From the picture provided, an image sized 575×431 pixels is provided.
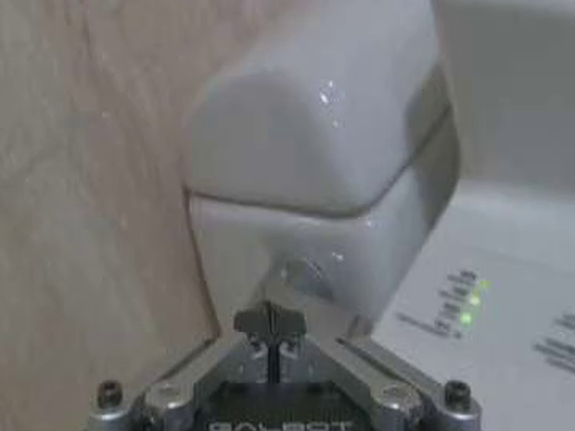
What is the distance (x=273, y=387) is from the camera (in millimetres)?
145

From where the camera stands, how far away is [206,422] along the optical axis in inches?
5.05

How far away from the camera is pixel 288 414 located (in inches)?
5.22

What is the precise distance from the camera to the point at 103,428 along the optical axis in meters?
0.115

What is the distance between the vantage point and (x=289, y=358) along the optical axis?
0.157 meters

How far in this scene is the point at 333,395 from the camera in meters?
0.142
